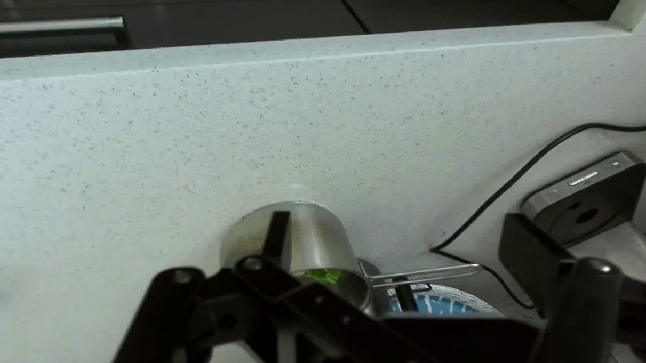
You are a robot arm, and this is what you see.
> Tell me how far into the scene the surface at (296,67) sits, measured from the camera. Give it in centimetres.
I'd estimate 33.9cm.
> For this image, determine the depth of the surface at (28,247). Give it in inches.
Roughly 15.8in.
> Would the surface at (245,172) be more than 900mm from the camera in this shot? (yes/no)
No.
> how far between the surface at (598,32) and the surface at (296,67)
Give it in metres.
About 0.326m.
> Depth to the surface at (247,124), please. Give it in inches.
Approximately 14.5in.
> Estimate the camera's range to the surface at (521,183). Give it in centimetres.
56.0cm, roughly.
